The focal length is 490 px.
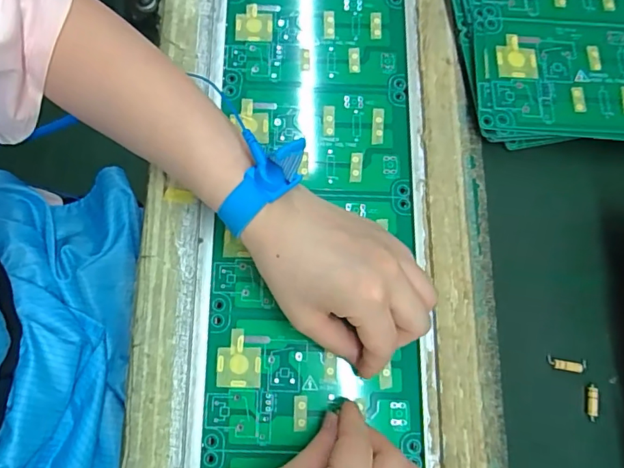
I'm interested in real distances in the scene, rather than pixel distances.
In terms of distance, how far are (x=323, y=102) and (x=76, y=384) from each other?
0.322 m

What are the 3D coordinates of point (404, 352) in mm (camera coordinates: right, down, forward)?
(60, 78, 328)

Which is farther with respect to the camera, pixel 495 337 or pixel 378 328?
pixel 495 337

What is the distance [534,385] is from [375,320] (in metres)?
0.129

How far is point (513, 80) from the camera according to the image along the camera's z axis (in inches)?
13.71

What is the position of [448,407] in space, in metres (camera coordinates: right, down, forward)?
(0.083, 0.108, 0.313)

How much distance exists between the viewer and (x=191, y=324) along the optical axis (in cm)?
31.0

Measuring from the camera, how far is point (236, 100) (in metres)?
0.363

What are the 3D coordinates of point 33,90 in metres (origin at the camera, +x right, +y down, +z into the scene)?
(-0.182, -0.094, 0.305)

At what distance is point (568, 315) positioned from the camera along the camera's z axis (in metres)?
0.337

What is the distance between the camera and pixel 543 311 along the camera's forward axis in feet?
1.104

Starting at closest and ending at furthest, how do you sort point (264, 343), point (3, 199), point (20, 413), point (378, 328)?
point (378, 328) → point (264, 343) → point (20, 413) → point (3, 199)

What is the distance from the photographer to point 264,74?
1.208 ft

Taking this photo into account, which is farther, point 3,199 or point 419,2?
point 3,199

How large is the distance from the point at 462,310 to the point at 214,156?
18.7 centimetres

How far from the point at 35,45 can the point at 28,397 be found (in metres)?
0.266

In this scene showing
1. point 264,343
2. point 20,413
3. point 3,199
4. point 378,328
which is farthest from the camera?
point 3,199

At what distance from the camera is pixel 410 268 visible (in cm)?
29.3

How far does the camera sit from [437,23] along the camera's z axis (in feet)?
1.256

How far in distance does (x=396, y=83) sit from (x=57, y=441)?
0.414 m

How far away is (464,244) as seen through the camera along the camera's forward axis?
1.111 feet

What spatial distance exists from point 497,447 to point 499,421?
0.015 m

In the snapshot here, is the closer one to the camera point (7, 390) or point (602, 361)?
point (602, 361)
